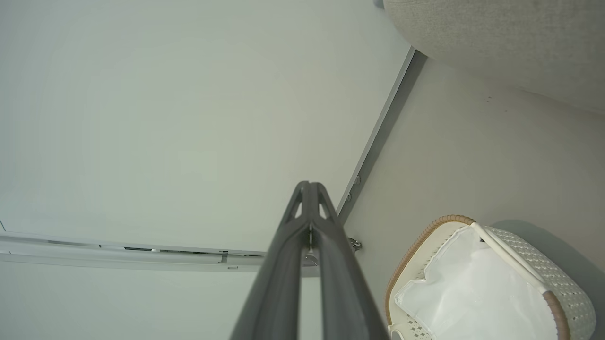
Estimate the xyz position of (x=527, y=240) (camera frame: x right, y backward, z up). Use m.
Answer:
(0.388, -0.383, -0.122)

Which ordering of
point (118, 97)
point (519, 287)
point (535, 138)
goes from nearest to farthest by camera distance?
point (519, 287)
point (535, 138)
point (118, 97)

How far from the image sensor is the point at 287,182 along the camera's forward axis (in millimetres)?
826

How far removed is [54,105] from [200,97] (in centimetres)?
37.4

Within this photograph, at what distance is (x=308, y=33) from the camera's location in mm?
592

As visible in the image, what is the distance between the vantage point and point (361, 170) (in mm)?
936

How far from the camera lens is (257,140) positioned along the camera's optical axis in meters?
0.73

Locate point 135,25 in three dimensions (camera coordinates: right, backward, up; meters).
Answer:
(-0.389, -0.525, 0.339)

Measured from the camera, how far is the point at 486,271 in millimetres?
397

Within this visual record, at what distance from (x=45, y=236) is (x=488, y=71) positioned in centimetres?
130.0

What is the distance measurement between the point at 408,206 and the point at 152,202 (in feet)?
2.70

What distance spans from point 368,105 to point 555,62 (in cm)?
55.4

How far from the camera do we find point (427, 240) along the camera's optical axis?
426 mm

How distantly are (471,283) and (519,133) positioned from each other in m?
0.29

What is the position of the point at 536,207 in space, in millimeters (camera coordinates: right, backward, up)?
(400, -380, -64)

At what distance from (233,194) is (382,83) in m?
0.60

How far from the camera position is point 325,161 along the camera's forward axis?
31.66 inches

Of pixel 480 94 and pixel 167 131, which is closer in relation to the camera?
pixel 480 94

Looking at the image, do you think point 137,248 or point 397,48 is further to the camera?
point 137,248

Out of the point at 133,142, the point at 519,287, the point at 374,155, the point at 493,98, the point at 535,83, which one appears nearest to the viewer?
the point at 535,83

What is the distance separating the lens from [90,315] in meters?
0.61

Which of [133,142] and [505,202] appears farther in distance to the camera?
[133,142]

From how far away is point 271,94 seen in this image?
65.9 centimetres
